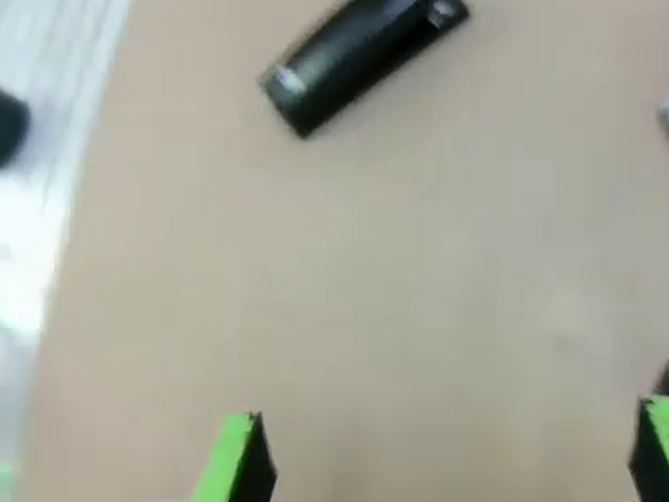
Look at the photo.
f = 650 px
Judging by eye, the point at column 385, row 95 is 13.6 inches from the camera.
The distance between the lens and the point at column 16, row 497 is 13.5 inches.
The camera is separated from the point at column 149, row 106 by 14.8 inches.
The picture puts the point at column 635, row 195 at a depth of 12.0 inches.
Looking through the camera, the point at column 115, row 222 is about 14.3 inches away.
